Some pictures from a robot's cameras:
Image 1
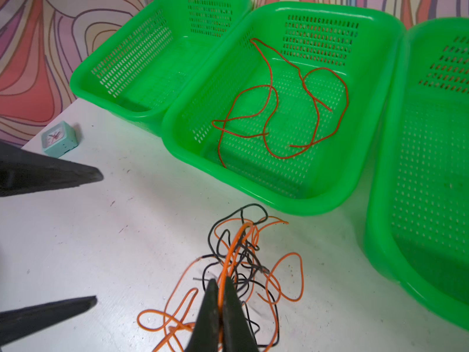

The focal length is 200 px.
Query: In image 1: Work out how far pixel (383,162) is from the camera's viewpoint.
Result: approximately 214mm
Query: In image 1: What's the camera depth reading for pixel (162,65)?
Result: approximately 507mm
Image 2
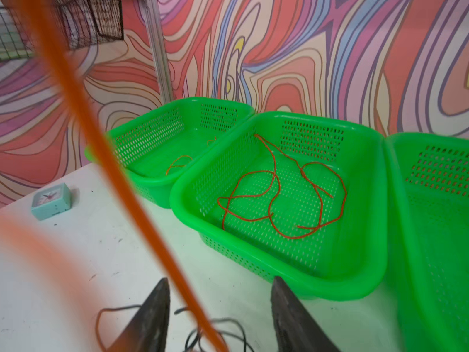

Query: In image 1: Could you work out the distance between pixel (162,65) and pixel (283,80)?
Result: approximately 316mm
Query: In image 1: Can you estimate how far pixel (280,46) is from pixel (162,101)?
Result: approximately 287mm
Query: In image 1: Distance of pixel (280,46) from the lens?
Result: approximately 440mm
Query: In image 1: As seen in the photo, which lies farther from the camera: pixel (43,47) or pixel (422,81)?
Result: pixel (43,47)
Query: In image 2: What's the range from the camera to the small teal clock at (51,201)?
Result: approximately 364mm
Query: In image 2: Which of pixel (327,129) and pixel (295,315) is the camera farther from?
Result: pixel (327,129)
